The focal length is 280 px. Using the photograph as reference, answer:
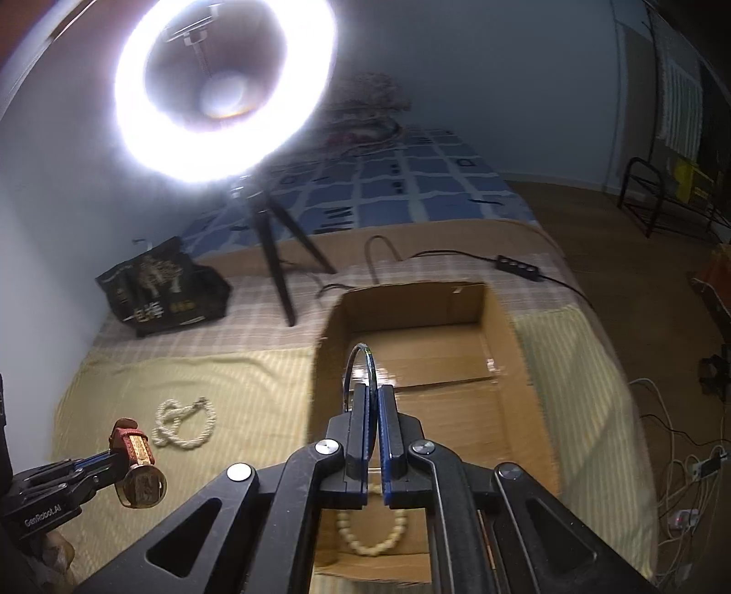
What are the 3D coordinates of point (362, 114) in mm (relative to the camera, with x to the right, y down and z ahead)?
(-19, -712, 803)

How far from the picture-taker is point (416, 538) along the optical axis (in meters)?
0.176

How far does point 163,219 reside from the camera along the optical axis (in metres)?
0.683

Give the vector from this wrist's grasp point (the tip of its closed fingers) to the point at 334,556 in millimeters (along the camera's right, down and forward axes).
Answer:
(-28, 157, 36)

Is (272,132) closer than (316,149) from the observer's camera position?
Yes

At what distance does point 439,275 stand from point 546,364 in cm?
19.5

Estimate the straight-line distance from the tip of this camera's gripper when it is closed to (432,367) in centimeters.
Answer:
17.2

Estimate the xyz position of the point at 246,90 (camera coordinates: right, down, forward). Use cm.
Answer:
(-12.1, -22.9, 19.5)

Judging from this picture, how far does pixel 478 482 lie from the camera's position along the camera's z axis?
6.5 cm

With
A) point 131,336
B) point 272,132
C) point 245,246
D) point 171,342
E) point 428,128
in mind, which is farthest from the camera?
point 428,128

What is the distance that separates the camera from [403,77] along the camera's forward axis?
40.22 inches

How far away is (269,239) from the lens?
0.331 m

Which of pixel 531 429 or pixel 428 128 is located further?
pixel 428 128

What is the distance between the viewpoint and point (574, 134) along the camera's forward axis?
3.512 feet

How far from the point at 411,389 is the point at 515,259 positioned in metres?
0.275

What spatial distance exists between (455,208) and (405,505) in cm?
59.7

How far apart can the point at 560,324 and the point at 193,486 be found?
473 millimetres

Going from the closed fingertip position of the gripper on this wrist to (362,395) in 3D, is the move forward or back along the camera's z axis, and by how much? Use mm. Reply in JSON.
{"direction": "back", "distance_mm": 18}

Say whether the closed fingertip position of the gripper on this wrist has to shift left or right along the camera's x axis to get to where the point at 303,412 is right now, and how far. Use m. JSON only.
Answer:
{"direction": "left", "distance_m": 0.068}

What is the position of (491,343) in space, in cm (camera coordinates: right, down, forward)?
(13.2, 2.8, 27.7)

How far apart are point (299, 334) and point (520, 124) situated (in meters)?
1.649

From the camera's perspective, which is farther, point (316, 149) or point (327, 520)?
point (316, 149)

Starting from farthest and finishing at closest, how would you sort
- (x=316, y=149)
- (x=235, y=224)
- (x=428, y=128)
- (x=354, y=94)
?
(x=428, y=128) → (x=316, y=149) → (x=354, y=94) → (x=235, y=224)

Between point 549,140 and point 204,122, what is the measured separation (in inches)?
69.86

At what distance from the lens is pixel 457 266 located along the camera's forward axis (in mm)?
400

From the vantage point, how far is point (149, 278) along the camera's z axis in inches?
13.31

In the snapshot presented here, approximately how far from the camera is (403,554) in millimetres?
168
